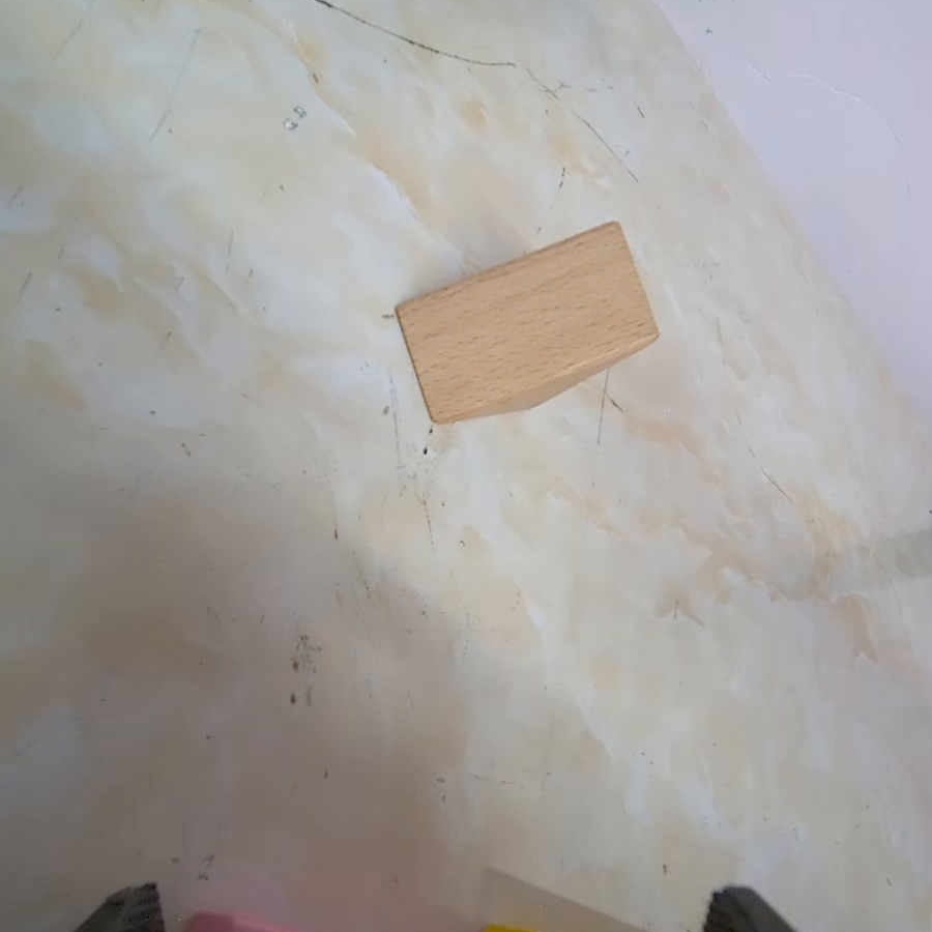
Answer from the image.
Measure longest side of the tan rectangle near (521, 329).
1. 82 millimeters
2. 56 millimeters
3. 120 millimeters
2
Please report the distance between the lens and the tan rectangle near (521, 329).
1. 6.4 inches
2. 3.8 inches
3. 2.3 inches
1
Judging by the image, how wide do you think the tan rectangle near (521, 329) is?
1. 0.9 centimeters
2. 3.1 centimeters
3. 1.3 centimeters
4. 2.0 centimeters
2
